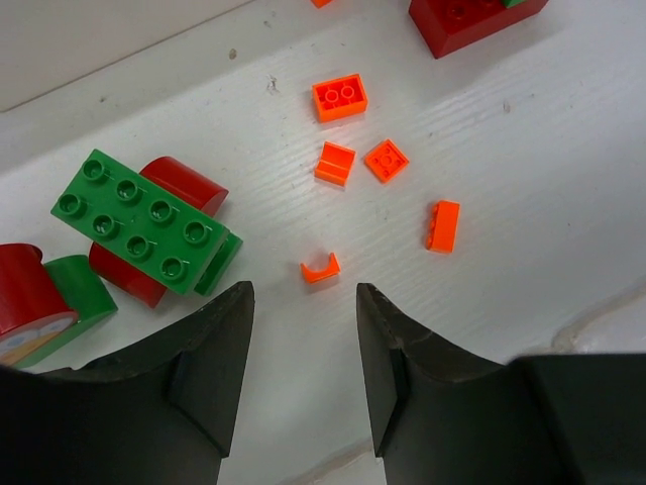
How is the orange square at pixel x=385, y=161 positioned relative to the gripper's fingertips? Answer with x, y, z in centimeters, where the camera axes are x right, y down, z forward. [3.6, -5.9, 4.5]
